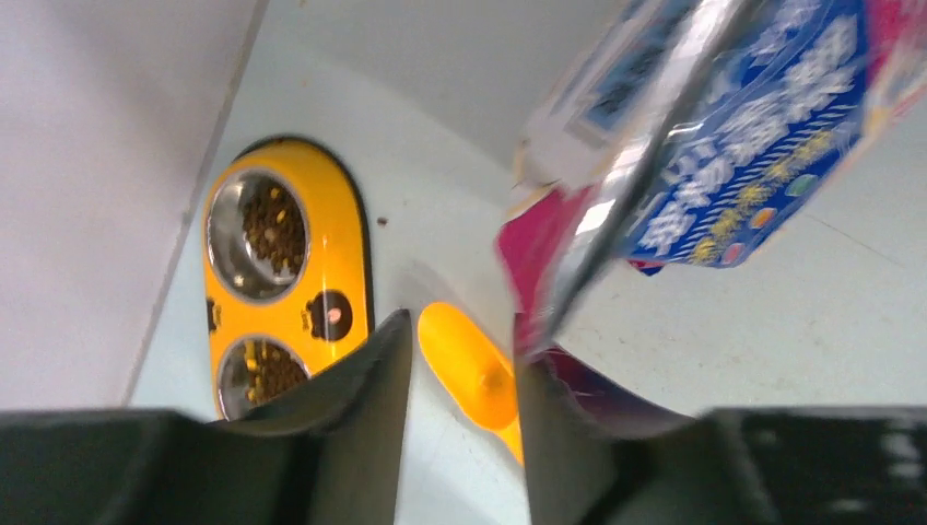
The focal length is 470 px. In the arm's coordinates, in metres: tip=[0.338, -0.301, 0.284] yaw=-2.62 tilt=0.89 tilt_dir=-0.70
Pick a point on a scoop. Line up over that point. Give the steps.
Scoop: pixel (471, 366)
Where the gripper would land: (585, 264)
Gap right in the picture ≈ -0.093 m
Gap up in the picture ≈ -0.091 m
Picture right, in the arm's axes = (cos(yaw), sin(yaw)) = (cos(-2.62), sin(-2.62)) = (-0.867, -0.498)
Picture up, in the arm's axes = (-sin(yaw), cos(yaw)) = (0.498, -0.867)
Move = gap right * picture right + gap up * picture up = -0.093 * (-0.867, -0.498) + (-0.091) * (0.498, -0.867) = (0.035, 0.125) m
New position = tip + move = (0.338, -0.301) + (0.035, 0.125) = (0.373, -0.176) m
Distance to move = sqrt(0.035^2 + 0.125^2) = 0.130 m
Lined up already (within 0.02 m)? 0.130 >= 0.02, so no
